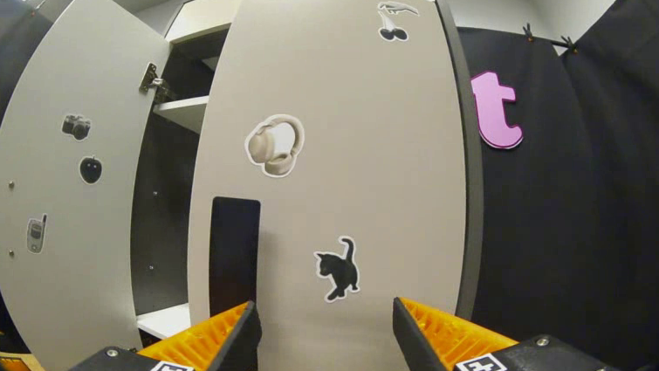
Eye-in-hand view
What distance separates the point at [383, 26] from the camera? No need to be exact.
0.27 meters.

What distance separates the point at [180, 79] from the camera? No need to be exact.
0.47 meters.

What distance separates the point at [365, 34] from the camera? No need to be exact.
0.26 meters.

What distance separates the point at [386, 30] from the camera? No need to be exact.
0.27 meters.

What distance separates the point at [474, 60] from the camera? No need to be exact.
0.71 meters.

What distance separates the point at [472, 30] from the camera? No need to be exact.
0.74 meters.

